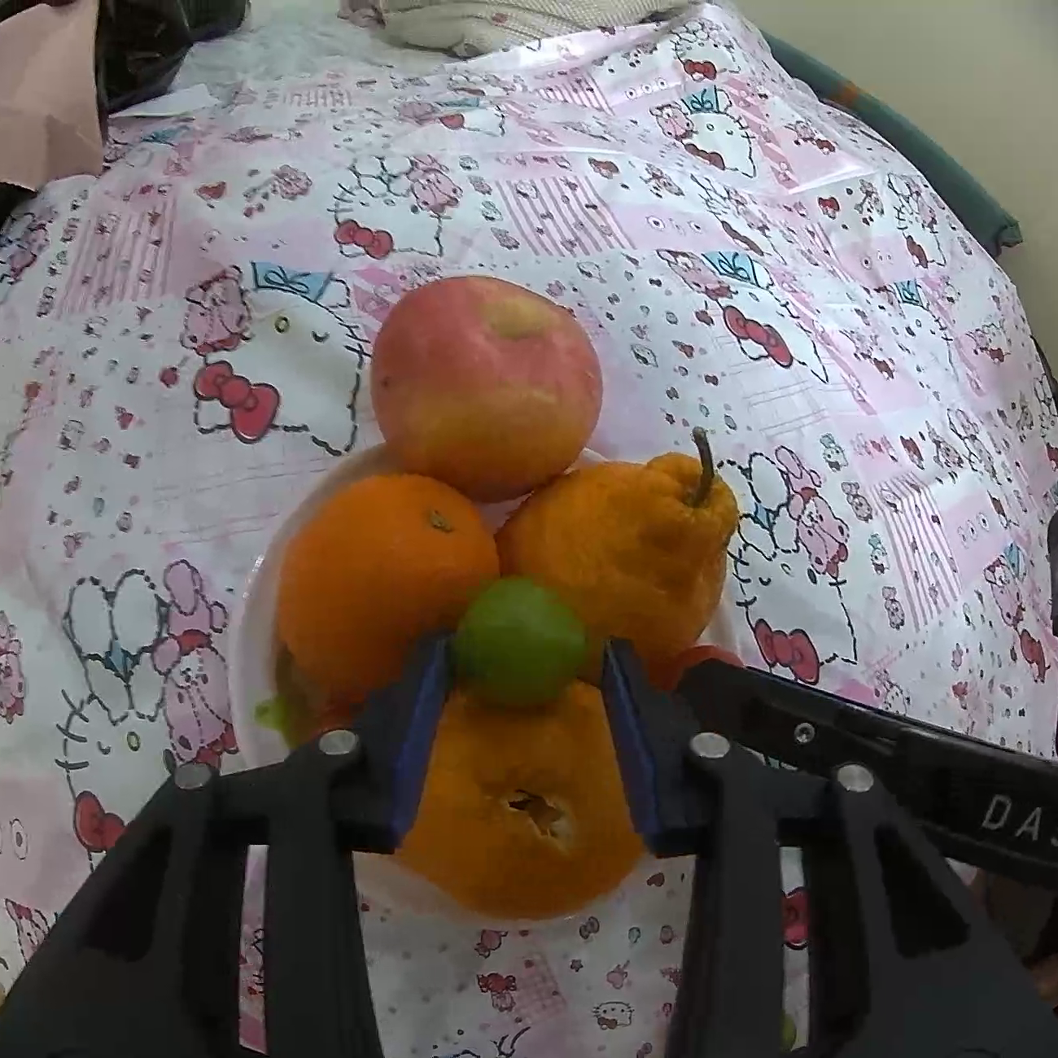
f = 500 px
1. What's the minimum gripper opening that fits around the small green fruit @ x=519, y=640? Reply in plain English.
roughly 32 millimetres
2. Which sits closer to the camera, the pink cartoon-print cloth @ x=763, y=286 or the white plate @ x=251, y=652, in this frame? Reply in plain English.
The white plate, it seems.
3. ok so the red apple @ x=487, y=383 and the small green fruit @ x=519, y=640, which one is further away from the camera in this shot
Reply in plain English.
Looks like the red apple.
